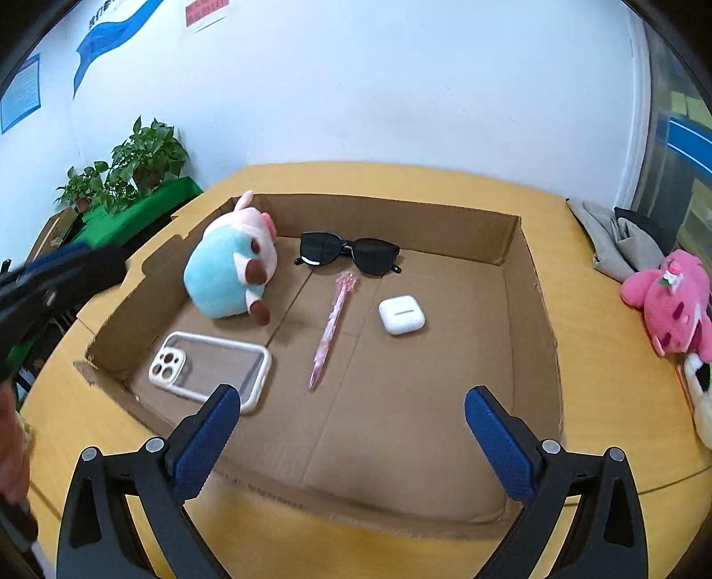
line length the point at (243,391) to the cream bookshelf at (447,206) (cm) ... cream bookshelf not visible
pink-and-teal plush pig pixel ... (229,267)
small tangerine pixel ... no small tangerine visible
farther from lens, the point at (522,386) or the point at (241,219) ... point at (241,219)
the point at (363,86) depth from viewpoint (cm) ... 57.5
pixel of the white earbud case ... (402,314)
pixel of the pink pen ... (332,328)
